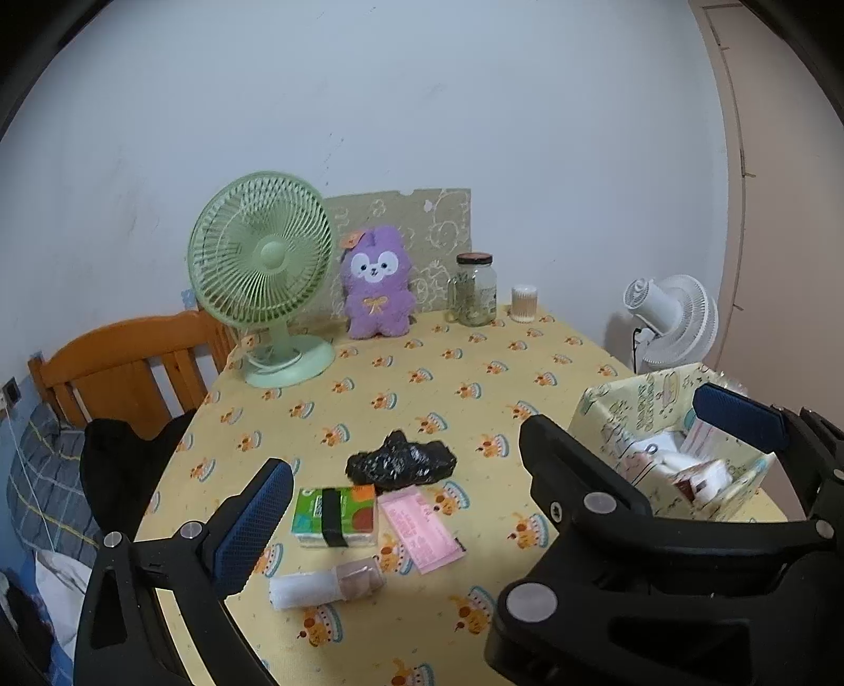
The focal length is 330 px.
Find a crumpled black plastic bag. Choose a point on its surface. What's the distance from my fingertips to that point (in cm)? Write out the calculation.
Where the fingertips would meet: at (424, 453), depth ≈ 13.1 cm
Crumpled black plastic bag: at (401, 464), depth ≈ 28.8 cm
Forward = object depth - fingertip depth = 28.8 - 13.1 = 15.7 cm
Right of the fingertips ≈ -2.1 cm
Down from the fingertips ≈ 5.3 cm
Straight-line distance = √(forward² + right² + down²) = √(15.7² + (-2.1)² + 5.3²) = 16.7 cm
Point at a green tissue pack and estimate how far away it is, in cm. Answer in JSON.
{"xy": [335, 514], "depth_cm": 24.6}
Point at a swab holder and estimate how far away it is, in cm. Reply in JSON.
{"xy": [525, 303], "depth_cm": 63.9}
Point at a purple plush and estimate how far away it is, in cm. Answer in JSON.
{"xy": [376, 282], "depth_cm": 58.0}
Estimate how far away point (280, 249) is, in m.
0.359
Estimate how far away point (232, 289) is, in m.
0.349
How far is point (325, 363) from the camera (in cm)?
53.0
